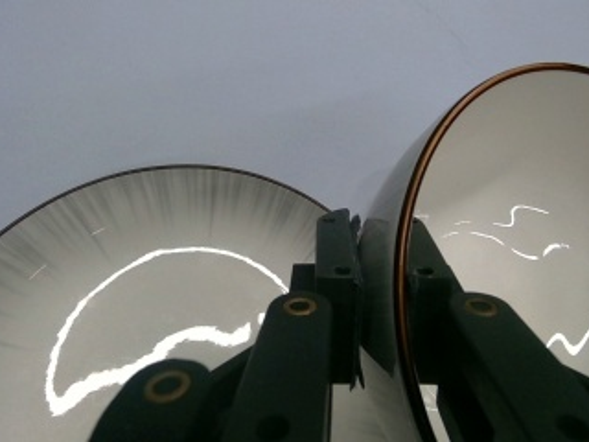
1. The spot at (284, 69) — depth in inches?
10.1 inches
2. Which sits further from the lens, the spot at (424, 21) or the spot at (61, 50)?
the spot at (424, 21)
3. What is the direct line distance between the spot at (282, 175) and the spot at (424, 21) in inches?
7.2 inches
